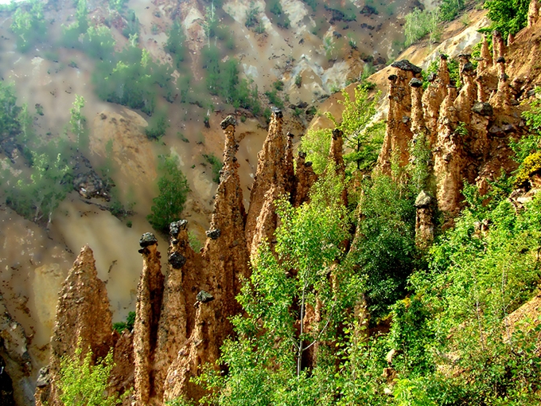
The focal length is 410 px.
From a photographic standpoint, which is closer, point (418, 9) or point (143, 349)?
point (143, 349)

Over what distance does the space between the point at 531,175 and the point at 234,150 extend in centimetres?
1234

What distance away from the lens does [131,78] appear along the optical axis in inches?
2314

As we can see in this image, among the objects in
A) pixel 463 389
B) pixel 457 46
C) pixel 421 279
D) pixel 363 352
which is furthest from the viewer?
pixel 457 46

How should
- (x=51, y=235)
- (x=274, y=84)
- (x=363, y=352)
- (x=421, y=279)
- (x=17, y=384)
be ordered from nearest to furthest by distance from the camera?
(x=363, y=352)
(x=421, y=279)
(x=17, y=384)
(x=51, y=235)
(x=274, y=84)

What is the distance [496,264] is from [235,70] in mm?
64601

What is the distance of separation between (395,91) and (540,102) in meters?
6.29

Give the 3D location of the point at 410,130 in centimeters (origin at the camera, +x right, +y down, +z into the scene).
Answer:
(647, -332, 1903)

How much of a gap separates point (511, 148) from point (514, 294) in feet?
27.6

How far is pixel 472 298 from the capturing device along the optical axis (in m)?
8.35

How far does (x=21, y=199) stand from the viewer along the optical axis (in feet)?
122

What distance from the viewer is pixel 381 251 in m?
14.0

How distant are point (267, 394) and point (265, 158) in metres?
12.6

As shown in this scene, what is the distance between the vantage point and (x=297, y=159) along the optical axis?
20.3m

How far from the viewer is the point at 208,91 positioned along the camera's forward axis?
66.7 metres

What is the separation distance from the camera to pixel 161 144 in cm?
5341

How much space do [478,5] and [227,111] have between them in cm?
4026

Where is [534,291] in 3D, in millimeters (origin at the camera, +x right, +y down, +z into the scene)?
(5744, 1931, 8995)

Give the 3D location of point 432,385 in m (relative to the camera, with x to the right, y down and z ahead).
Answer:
(2.78, 3.13, 7.08)

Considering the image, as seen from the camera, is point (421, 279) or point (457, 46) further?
point (457, 46)

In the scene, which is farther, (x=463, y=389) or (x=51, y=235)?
(x=51, y=235)

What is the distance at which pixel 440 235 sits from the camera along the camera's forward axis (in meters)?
14.1

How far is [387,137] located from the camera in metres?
19.5
